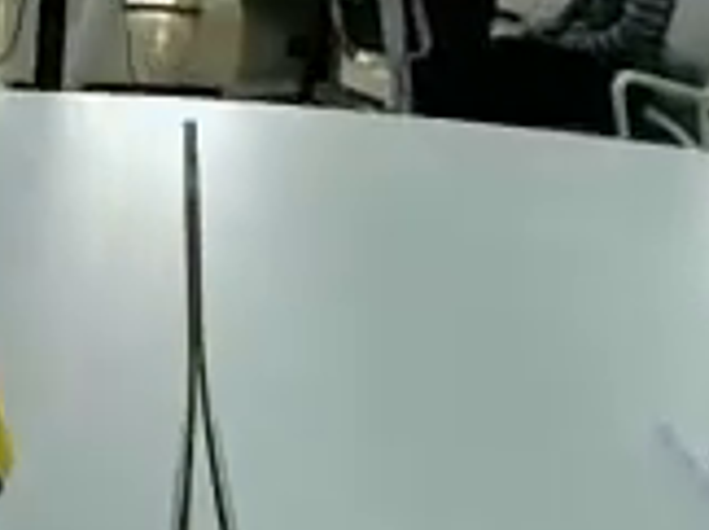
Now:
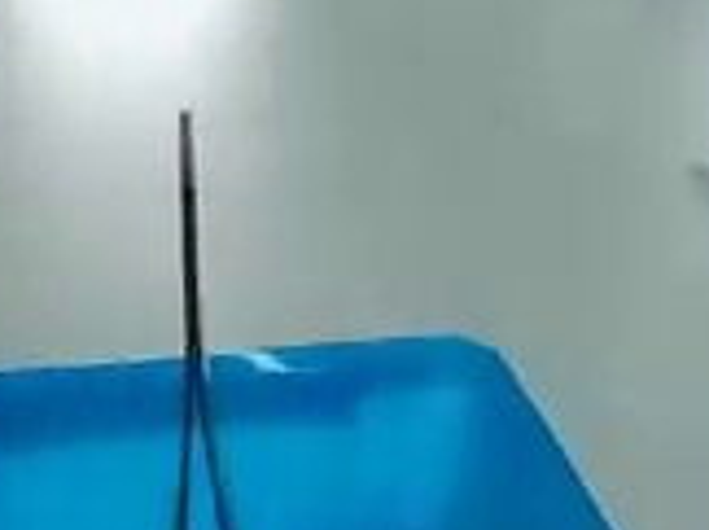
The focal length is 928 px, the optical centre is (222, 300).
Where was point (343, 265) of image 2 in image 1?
[373, 526]
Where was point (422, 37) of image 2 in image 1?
[445, 277]
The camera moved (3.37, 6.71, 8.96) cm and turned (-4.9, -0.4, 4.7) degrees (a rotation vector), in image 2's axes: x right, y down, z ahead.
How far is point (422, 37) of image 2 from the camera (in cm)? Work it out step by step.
Match in image 1: (445, 277)
Lens distortion: too large to triangulate
Estimated depth ≈ 47.6 cm
